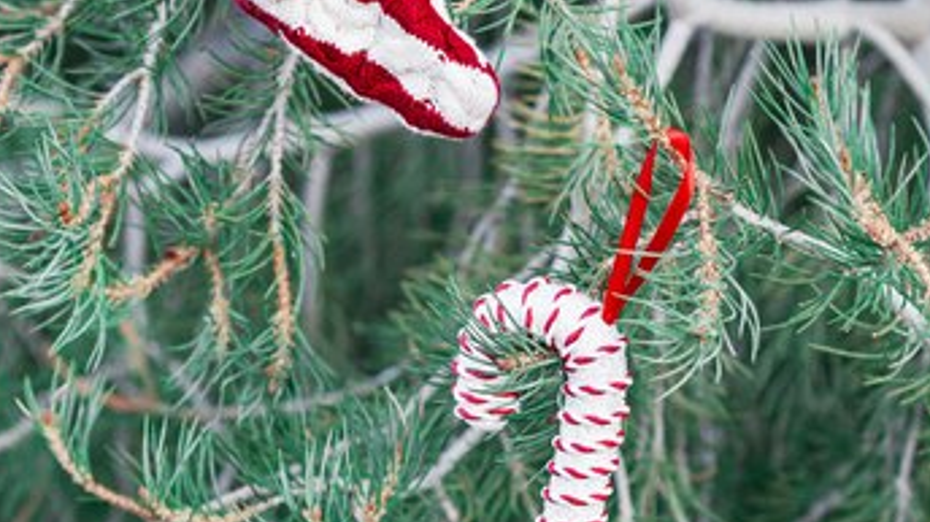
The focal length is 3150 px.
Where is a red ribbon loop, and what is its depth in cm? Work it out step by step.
Position in the image: (636, 217)
Edges: (609, 323), (682, 131)
Span in the image = √((682 − 609)² + (323 − 131)²) = 205 px
Physical span ≈ 5.3 cm
Distance = focal length × physical span ÷ span in the image = 3150 × 5.3 ÷ 205 = 81.4 cm
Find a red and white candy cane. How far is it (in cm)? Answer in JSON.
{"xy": [569, 461], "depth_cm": 81.7}
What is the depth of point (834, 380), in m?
1.077
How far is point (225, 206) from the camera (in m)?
0.879
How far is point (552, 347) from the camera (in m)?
0.816
